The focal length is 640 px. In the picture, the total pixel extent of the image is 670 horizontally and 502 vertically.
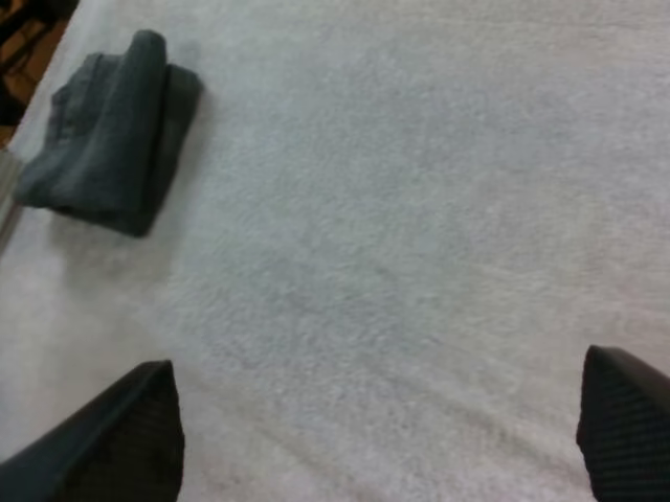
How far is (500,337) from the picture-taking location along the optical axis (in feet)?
1.178

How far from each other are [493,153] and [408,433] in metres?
0.176

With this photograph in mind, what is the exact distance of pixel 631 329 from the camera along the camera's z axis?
0.327 m

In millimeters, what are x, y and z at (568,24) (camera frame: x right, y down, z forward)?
(137, -143, 389)

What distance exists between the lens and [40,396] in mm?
543

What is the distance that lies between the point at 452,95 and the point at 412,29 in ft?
0.216

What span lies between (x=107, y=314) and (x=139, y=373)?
1.508 feet

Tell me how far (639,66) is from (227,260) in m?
0.299

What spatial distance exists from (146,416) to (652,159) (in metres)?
0.326

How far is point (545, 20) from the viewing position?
0.398 metres

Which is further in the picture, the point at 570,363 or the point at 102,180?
the point at 102,180

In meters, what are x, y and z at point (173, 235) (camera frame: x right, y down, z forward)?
(-0.137, -0.020, 0.515)

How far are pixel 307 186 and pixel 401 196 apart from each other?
78mm

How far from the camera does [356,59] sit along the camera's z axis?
18.41 inches

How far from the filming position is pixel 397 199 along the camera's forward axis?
418 millimetres

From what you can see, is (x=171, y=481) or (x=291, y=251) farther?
(x=291, y=251)

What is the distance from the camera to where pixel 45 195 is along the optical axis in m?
0.558

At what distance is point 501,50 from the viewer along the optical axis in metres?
0.408

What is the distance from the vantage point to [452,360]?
37.0cm

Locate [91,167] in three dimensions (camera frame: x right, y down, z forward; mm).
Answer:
(-204, -76, 522)

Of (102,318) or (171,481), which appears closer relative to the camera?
(171,481)

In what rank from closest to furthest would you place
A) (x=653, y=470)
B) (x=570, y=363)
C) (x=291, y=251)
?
(x=653, y=470)
(x=570, y=363)
(x=291, y=251)

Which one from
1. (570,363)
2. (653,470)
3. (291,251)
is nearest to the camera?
(653,470)
